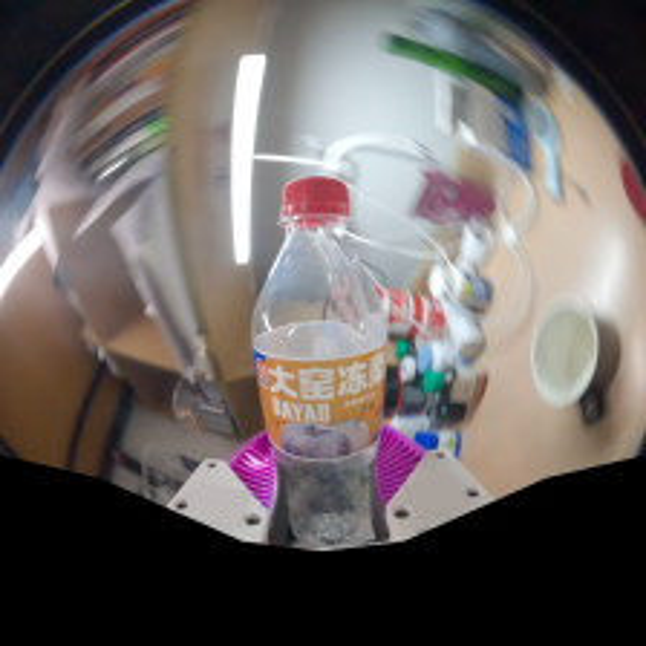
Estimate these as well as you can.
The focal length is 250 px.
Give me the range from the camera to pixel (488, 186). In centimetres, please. Roughly 36.6cm from the viewpoint.
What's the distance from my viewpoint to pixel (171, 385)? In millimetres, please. It's roughly 802mm from the lens.
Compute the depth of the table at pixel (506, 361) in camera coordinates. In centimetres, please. That's 31.5cm.
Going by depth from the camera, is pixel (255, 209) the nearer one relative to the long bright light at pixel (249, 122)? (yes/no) No.
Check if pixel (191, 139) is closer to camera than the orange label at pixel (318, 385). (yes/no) No.
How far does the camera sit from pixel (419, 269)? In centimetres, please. 57.4cm or so.
